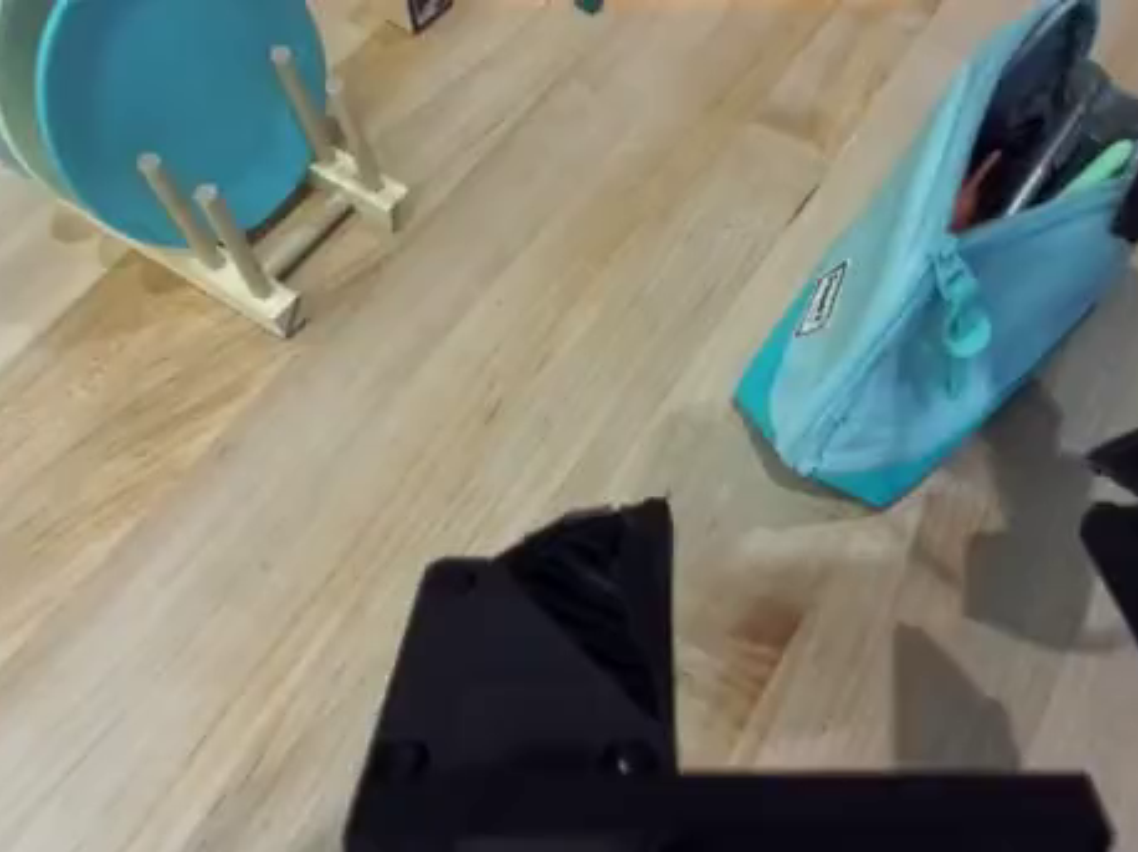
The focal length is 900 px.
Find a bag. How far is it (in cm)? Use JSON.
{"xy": [935, 311], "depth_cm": 29.5}
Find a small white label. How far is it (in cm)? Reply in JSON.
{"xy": [828, 284], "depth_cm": 35.2}
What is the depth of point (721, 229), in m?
0.411
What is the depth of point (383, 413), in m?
0.359
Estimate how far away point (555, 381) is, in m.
0.371
